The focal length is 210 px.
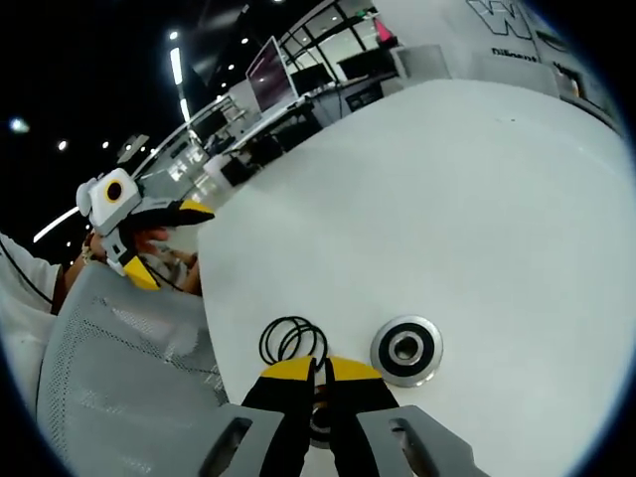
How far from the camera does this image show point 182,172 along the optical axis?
3.994 metres

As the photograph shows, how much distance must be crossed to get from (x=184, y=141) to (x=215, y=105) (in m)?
1.156

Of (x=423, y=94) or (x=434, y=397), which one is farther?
(x=423, y=94)

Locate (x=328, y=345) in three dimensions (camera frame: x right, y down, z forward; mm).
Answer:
(6, 67, 142)

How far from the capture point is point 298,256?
220 millimetres

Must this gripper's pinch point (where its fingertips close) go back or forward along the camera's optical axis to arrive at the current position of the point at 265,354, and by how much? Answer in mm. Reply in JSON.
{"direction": "forward", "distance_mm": 33}

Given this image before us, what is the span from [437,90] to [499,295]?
0.736 metres

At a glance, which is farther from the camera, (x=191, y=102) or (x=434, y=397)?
(x=191, y=102)

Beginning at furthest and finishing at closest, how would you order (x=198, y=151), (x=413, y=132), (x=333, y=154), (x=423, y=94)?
1. (x=198, y=151)
2. (x=423, y=94)
3. (x=333, y=154)
4. (x=413, y=132)

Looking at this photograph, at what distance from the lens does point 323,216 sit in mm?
248

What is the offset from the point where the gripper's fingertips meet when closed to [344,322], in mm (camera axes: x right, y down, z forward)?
(14, -10, 24)

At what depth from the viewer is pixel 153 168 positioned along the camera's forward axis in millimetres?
3600

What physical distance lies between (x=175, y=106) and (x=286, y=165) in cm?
474.0

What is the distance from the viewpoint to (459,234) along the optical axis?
14.7 cm

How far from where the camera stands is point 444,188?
0.187m

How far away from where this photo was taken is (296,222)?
0.267 m

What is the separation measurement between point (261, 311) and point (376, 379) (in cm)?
14.1

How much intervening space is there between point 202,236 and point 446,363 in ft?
1.598

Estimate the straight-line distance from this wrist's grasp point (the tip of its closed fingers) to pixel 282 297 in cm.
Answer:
8.0

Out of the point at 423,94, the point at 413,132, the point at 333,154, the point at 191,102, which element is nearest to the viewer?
the point at 413,132

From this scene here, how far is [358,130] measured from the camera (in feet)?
1.366

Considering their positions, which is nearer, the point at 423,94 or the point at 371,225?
the point at 371,225

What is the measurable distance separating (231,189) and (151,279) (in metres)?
3.592

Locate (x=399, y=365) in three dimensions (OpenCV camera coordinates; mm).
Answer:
(42, 59, 94)

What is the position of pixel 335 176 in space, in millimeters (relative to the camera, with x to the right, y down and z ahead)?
(23, -117, 305)

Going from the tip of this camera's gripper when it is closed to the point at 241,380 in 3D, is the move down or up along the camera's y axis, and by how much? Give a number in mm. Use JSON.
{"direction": "down", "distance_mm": 49}

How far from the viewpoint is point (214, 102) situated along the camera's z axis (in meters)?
3.672
